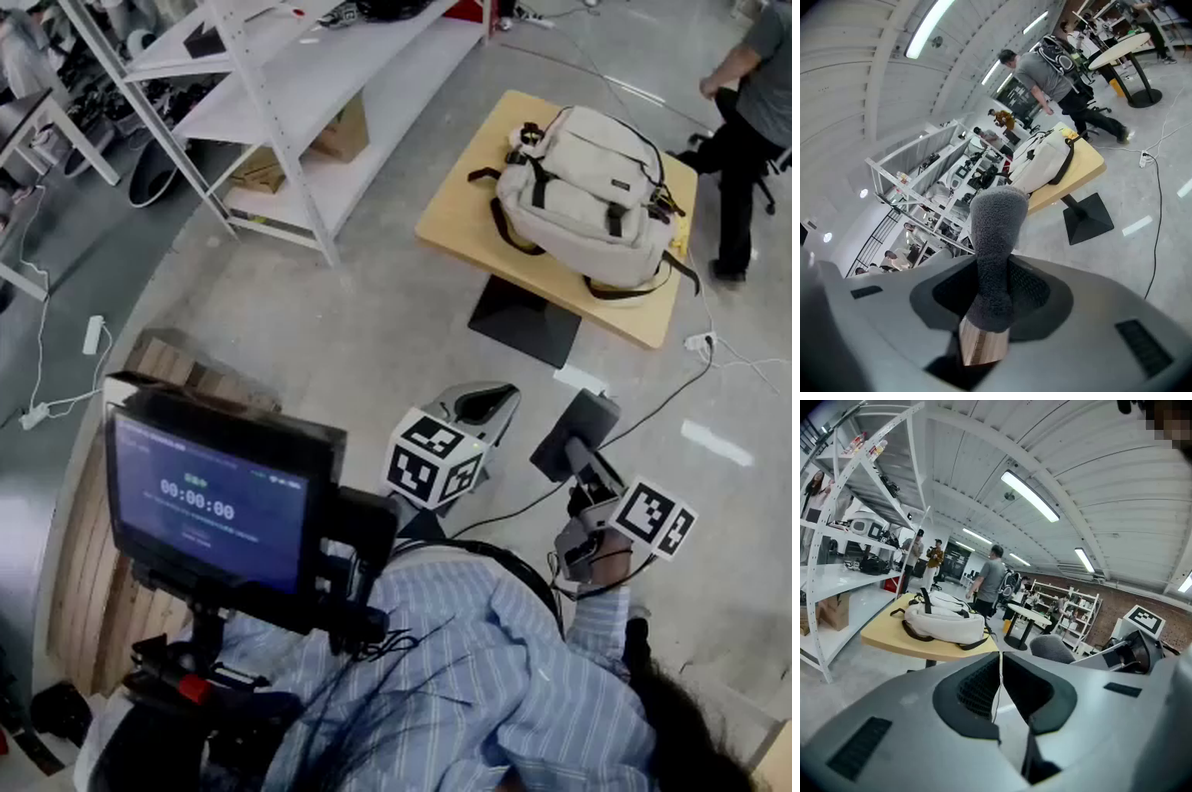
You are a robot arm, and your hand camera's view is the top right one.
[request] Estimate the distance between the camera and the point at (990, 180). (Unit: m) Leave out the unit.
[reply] 1.99
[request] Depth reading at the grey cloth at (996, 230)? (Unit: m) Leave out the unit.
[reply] 0.10
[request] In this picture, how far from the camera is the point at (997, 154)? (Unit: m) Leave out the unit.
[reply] 2.91
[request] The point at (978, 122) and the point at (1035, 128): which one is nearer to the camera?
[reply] point at (1035, 128)
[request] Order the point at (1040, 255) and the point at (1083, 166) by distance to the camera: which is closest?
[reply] point at (1083, 166)
